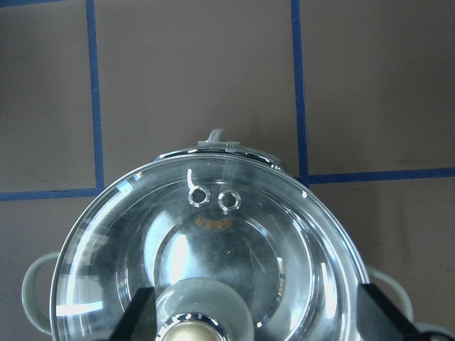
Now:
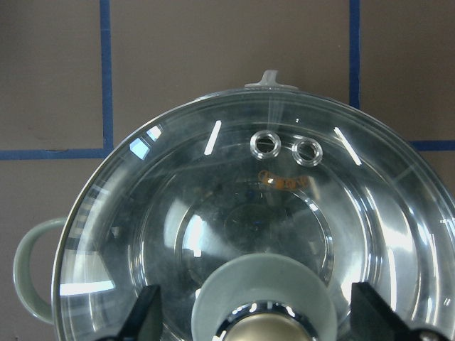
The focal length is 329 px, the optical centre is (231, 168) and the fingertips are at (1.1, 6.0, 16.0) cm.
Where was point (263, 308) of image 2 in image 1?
[195, 318]
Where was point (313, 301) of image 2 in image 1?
[233, 314]
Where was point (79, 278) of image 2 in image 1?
[71, 300]
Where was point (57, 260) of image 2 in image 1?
[53, 285]
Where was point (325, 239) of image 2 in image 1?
[277, 260]
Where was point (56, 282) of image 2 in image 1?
[53, 303]
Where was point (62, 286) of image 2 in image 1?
[58, 307]
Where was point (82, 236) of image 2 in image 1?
[73, 263]
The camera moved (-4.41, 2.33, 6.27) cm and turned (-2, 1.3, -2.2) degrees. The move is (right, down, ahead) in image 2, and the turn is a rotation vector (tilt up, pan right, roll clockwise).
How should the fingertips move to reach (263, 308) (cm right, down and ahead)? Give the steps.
Match in image 1: (195, 318)
Lens distortion: small
Without the rotation = (195, 318) rotated by (2, -1.3, 2.2) degrees = (183, 303)
Parallax in x = 183 - 263 = -80 px
Pixels from centre = 183 - 231 = -48 px
Depth = (focal length * move right - pixels from centre * move ahead) / parallax = (329 * (-4.41) - (-48) * 6.27) / (-80) = (-1450.89 - (-300.96)) / (-80) = -1149.93 / (-80) = 14.4 cm
Right of the camera = (x - centre x) * depth / focal length = (263 - 231) * 14.4 / 329 = 1.4 cm
Down from the camera = (y - centre y) * depth / focal length = (308 - 168) * 14.4 / 329 = 6.1 cm
Offset = (right, down, depth) - fingertips = (1.4, 6.1, 14.4) - (1.1, 6.0, 16.0) = (0.3, 0.1, -1.6) cm
Between the fingers? yes
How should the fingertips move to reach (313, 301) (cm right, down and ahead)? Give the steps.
Match in image 1: (233, 314)
Lens distortion: small
Without the rotation = (233, 314) rotated by (2, -1.3, 2.2) degrees = (220, 300)
Parallax in x = 220 - 313 = -93 px
Pixels from centre = 220 - 231 = -11 px
Depth = (focal length * move right - pixels from centre * move ahead) / parallax = (329 * (-4.41) - (-11) * 6.27) / (-93) = (-1450.89 - (-68.97)) / (-93) = -1381.92 / (-93) = 14.9 cm
Right of the camera = (x - centre x) * depth / focal length = (313 - 231) * 14.9 / 329 = 3.7 cm
Down from the camera = (y - centre y) * depth / focal length = (301 - 168) * 14.9 / 329 = 6.0 cm
Offset = (right, down, depth) - fingertips = (3.7, 6.0, 14.9) - (1.1, 6.0, 16.0) = (2.6, 0.0, -1.1) cm
Between the fingers? maybe
